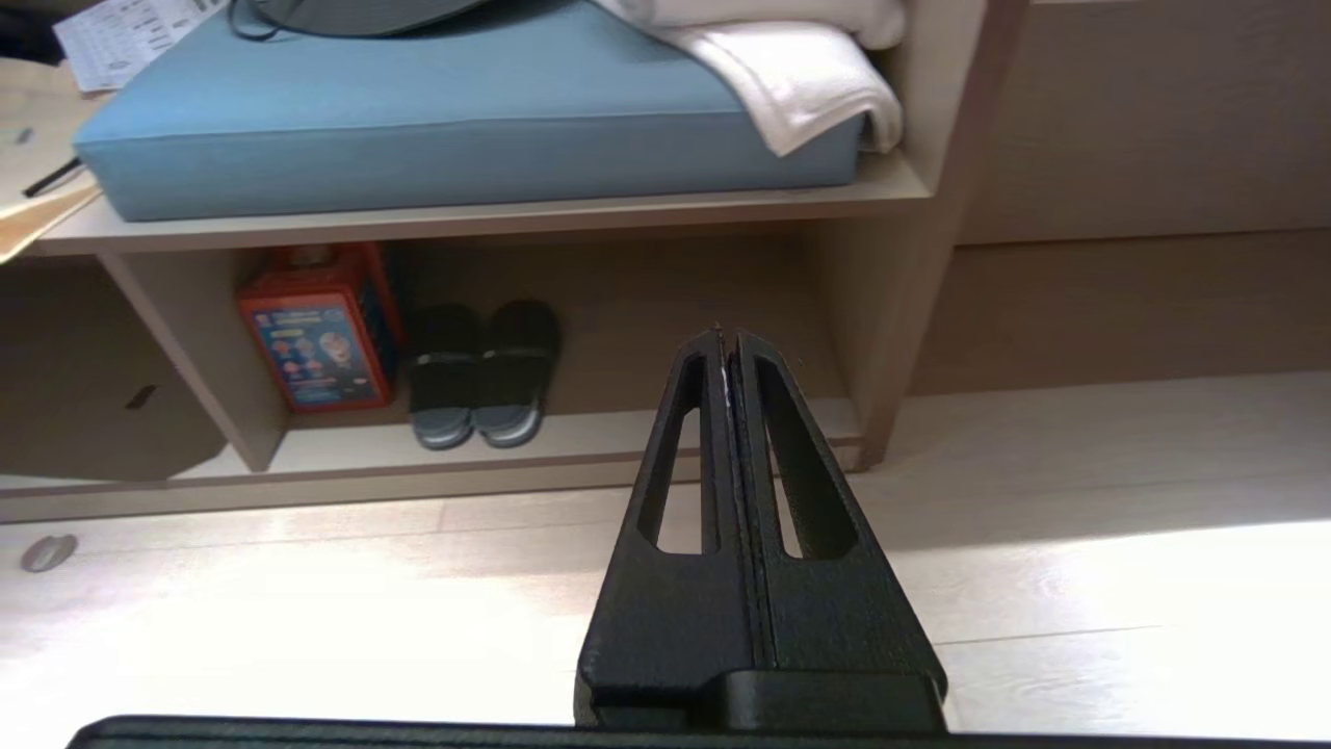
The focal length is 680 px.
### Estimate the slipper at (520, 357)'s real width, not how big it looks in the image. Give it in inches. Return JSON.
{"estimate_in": 4.0}

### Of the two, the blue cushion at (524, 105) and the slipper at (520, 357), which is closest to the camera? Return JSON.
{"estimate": "blue cushion"}

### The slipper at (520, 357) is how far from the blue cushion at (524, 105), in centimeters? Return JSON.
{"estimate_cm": 42.6}

